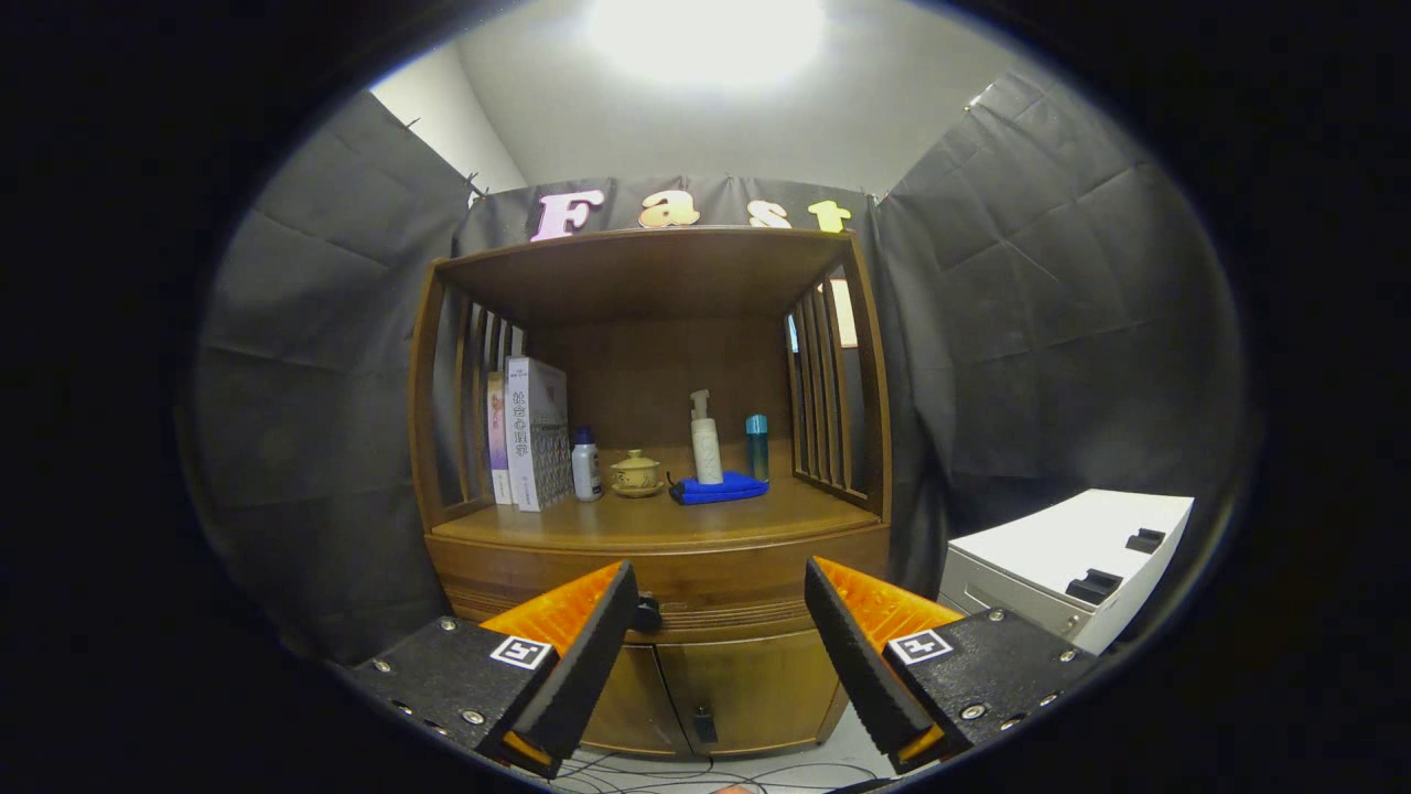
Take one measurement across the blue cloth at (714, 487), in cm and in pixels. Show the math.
Actual size ≈ 14.0 cm
Endpoints: (671, 492), (763, 482)
Size in the image = √((763 − 671)² + (492 − 482)²) = 93 px
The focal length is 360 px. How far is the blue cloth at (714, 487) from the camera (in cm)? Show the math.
Distance from the camera = focal length × actual size / size in the image = 360 × 14.0 / 93 = 54.2 cm
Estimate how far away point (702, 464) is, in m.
0.61
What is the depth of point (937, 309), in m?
1.03
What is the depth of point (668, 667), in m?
0.31
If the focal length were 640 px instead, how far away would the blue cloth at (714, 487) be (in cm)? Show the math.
Distance from the camera = focal length × actual size / size in the image = 640 × 14.0 / 93 = 96.3 cm
